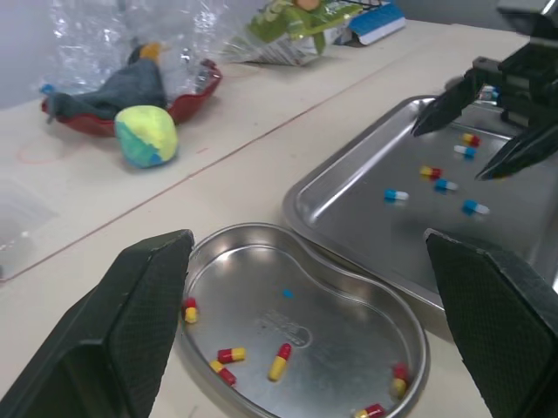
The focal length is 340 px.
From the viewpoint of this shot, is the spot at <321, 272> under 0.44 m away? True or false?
True.
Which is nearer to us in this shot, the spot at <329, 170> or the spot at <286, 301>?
The spot at <286, 301>, it seems.
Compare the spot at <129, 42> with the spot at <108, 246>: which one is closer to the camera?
The spot at <108, 246> is the nearer one.
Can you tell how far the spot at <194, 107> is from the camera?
Roughly 0.451 m.
